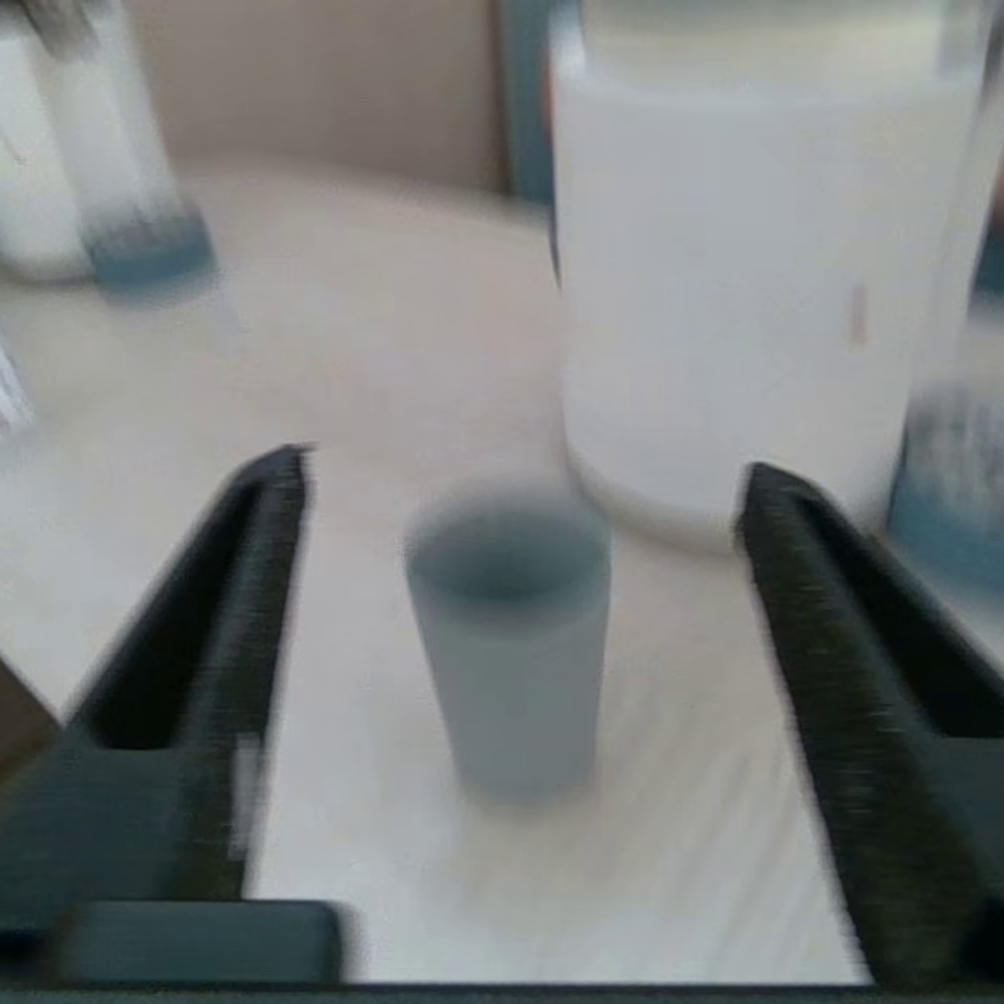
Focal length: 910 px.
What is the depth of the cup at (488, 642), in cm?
31.7
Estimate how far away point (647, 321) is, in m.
0.432
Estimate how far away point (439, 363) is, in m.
0.720
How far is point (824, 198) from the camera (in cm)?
36.2
